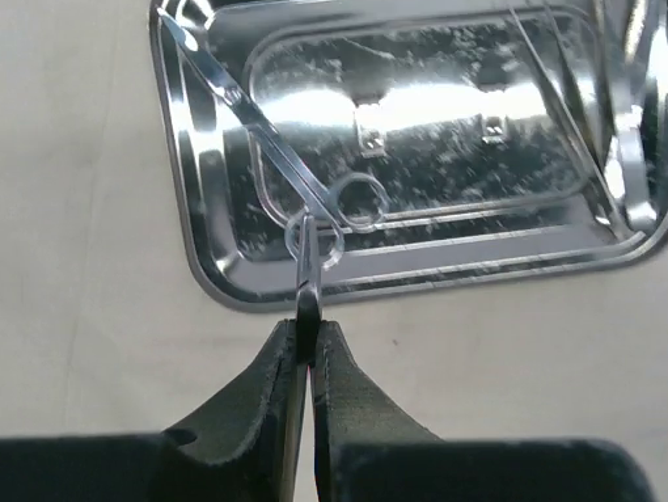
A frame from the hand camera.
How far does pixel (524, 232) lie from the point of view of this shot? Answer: The camera is 25.4 cm from pixel (524, 232).
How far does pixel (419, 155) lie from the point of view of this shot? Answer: The camera is 24.3 cm from pixel (419, 155).
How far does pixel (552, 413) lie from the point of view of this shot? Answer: The camera is 27.6 cm from pixel (552, 413).
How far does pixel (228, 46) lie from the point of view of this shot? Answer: The camera is 22.8 cm from pixel (228, 46).
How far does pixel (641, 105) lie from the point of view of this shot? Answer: The camera is 24.1 cm from pixel (641, 105).
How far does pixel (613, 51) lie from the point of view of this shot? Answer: The camera is 23.6 cm from pixel (613, 51).
